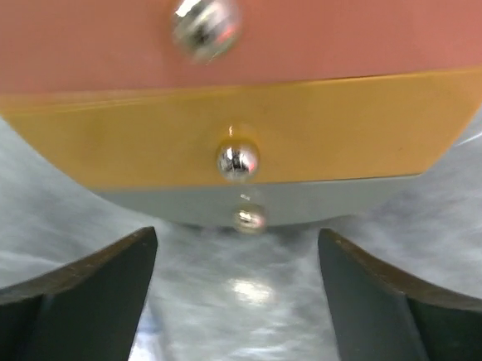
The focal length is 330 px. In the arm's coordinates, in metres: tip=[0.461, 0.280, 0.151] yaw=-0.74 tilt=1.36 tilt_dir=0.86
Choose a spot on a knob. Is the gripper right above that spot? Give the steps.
Knob: pixel (206, 31)
Where the gripper would land: (263, 293)
Error right in the picture ≈ 0.004 m
Error up in the picture ≈ 0.037 m
Picture right, in the arm's axes = (cos(yaw), sin(yaw)) = (cos(-0.74), sin(-0.74)) = (0.738, -0.674)
Picture up, in the arm's axes = (-sin(yaw), cos(yaw)) = (0.674, 0.738)
Move = error right * picture right + error up * picture up = 0.004 * (0.738, -0.674) + 0.037 * (0.674, 0.738) = (0.028, 0.025) m
Target = tip + move = (0.461, 0.280) + (0.028, 0.025) = (0.489, 0.305) m
Length of the move = sqrt(0.028^2 + 0.025^2) = 0.038 m
Lined up (within 0.02 m)? 0.038 >= 0.02, so no
